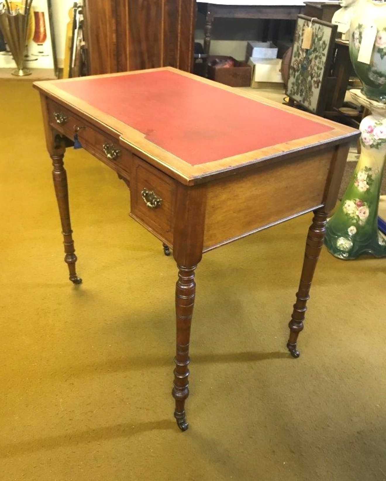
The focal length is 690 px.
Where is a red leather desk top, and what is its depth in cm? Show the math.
Position in the image: (191, 115)
Edges: (56, 84), (331, 128)
Size in the image = sqrt((331 - 56)^2 + (128 - 84)^2) = 278 px
Physical size: about 80.0 cm
Depth = focal length * physical size / size in the image = 690 * 80.0 / 278 = 198.6 cm
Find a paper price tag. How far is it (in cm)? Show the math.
Position in the image: (367, 43)
Edges: (363, 63), (372, 23)
Size in the image = sqrt((372 - 363)^2 + (63 - 23)^2) = 41 px
Physical size: about 14.5 cm
Depth = focal length * physical size / size in the image = 690 * 14.5 / 41 = 244.0 cm
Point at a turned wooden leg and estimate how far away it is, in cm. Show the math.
Position in the image: (183, 340)
Edges: (180, 428), (184, 267)
Size in the image = sqrt((184 - 180)^2 + (428 - 267)^2) = 161 px
Physical size: about 44.8 cm
Depth = focal length * physical size / size in the image = 690 * 44.8 / 161 = 192.0 cm
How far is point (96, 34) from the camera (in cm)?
318.1
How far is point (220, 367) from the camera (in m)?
2.265
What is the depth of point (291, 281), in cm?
268.3
